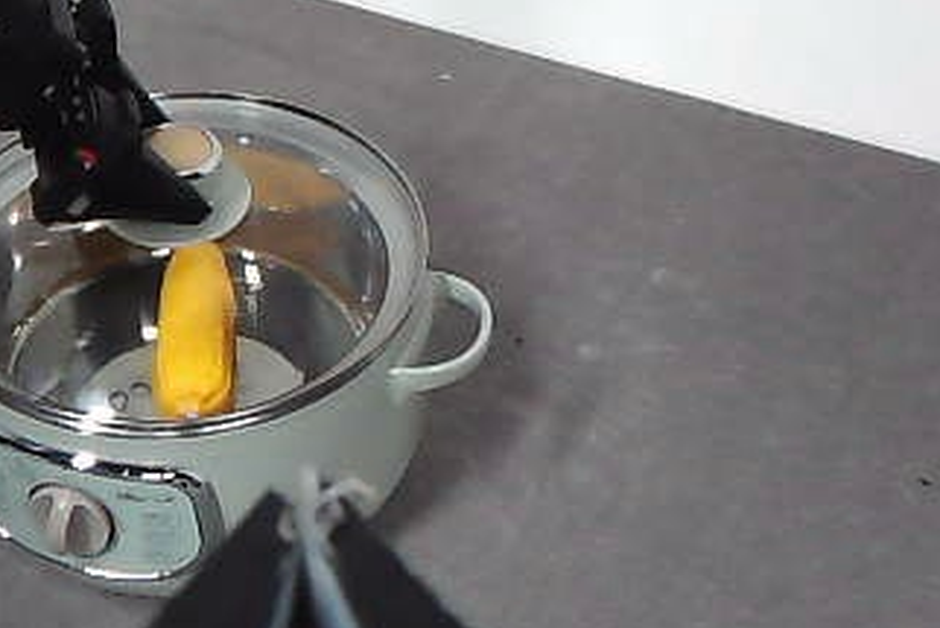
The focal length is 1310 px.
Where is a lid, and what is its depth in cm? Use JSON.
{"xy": [42, 308], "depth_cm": 69.3}
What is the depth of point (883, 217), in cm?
84.6
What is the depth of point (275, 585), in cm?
10.6
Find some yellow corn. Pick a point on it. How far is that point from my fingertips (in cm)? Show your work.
Where the fingertips would meet: at (313, 521), depth ≈ 13.4 cm
Yellow corn: at (197, 293), depth ≈ 65.4 cm
Forward = object depth − fingertip depth = 65.4 − 13.4 = 52.0 cm
Right of the fingertips ≈ -5.9 cm
Down from the fingertips ≈ -1.3 cm
Total distance = √(forward² + right² + down²) = √(52.0² + (-5.9)² + (-1.3)²) = 52.3 cm
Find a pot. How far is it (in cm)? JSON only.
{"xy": [121, 492], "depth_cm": 55.4}
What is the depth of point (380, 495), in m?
0.638
